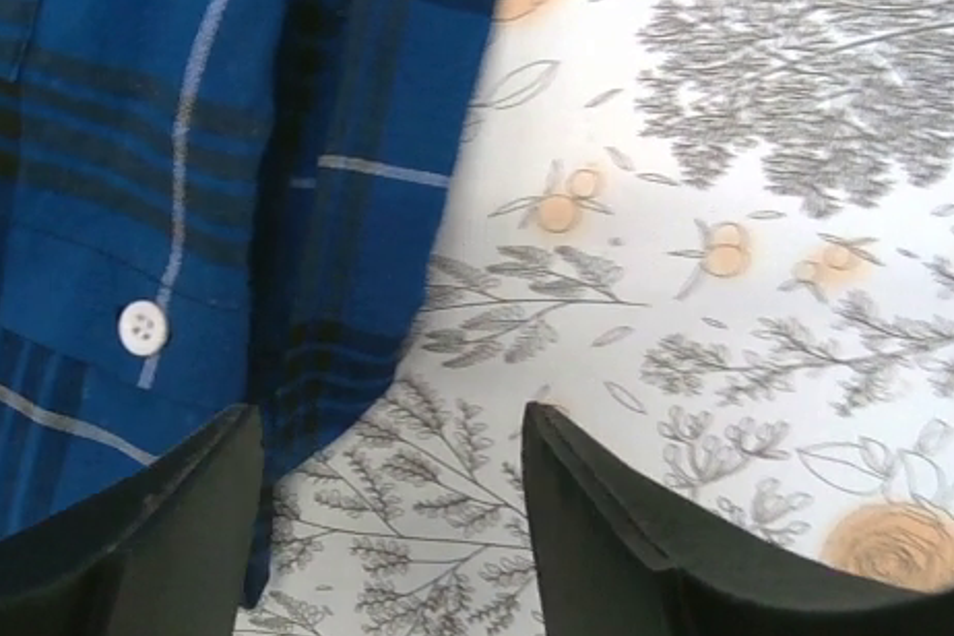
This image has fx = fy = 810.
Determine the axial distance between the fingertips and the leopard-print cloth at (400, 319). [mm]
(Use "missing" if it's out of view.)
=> missing
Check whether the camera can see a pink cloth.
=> no
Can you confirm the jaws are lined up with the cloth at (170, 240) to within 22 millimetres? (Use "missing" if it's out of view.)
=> no
